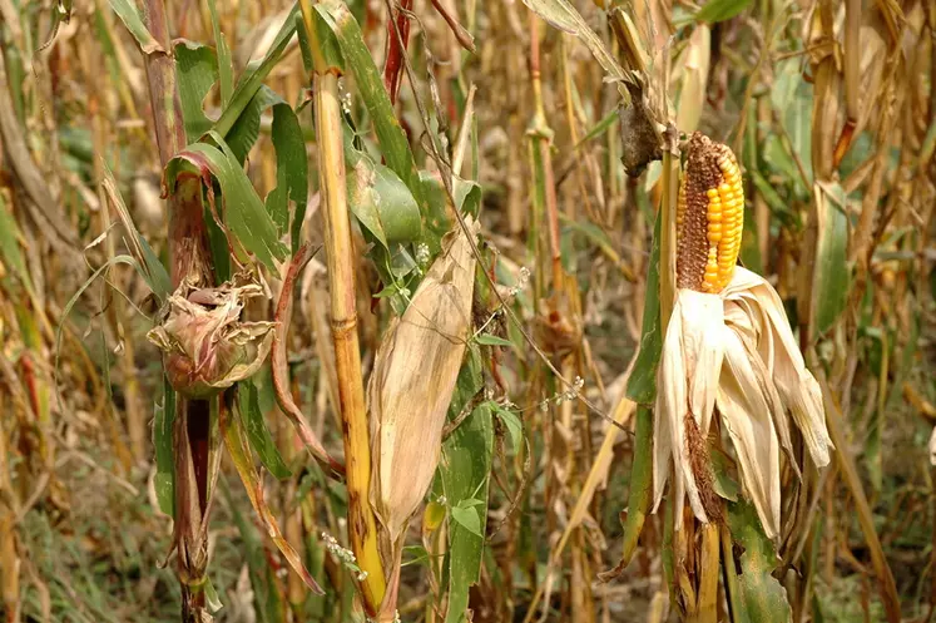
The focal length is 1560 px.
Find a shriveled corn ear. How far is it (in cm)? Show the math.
Pixel: (728, 354)
Endpoints: (702, 136), (769, 534)
Apparent size = √((769 − 702)² + (534 − 136)²) = 404 px
Physical size ≈ 28.0 cm
Distance = focal length × physical size ÷ apparent size = 1560 × 28.0 ÷ 404 = 108.1 cm
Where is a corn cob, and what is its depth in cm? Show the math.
Pixel: (708, 217)
Endpoints: (704, 291), (712, 141)
Apparent size = √((712 − 704)² + (291 − 141)²) = 150 px
Physical size ≈ 10.2 cm
Distance = focal length × physical size ÷ apparent size = 1560 × 10.2 ÷ 150 = 106.1 cm
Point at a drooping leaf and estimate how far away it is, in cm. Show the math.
Pixel: (649, 332)
Endpoints: (642, 403), (659, 219)
Apparent size = √((659 − 642)² + (403 − 219)²) = 185 px
Physical size ≈ 13.3 cm
Distance = focal length × physical size ÷ apparent size = 1560 × 13.3 ÷ 185 = 112.2 cm
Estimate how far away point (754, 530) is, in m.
1.136
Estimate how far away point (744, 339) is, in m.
1.099
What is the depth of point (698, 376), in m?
1.070
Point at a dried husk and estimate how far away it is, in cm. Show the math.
Pixel: (417, 384)
Endpoints: (385, 554), (465, 218)
Apparent size = √((465 − 385)² + (554 − 218)²) = 345 px
Physical size ≈ 24.0 cm
Distance = focal length × physical size ÷ apparent size = 1560 × 24.0 ÷ 345 = 108.5 cm
